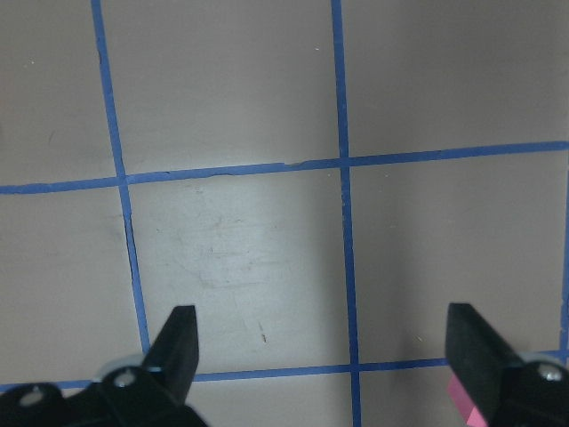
Input: How far into the scene is the point at column 420, row 120, counting from the camera?
A: 0.232 metres
B: 0.427 metres
Output: B: 0.427 metres
Input: is the point at column 146, row 56 nearer to camera compared to the point at column 8, row 372
A: No
B: Yes
Output: B: Yes
Input: distance camera the point at column 351, row 92
A: 0.721 metres
B: 0.423 metres
Output: B: 0.423 metres
Input: Distance of the point at column 100, row 265 relative to the point at column 93, row 158?
A: 0.118 metres
B: 0.243 metres
Output: A: 0.118 metres
Input: The point at column 8, row 372 and the point at column 10, row 224: distance?
A: 0.044 metres
B: 0.113 metres
C: 0.071 metres
D: 0.180 metres
Output: D: 0.180 metres
Input: I'd like to know the distance between the point at column 420, row 120 and the point at column 146, row 56.
A: 0.197 metres
B: 0.287 metres
Output: B: 0.287 metres
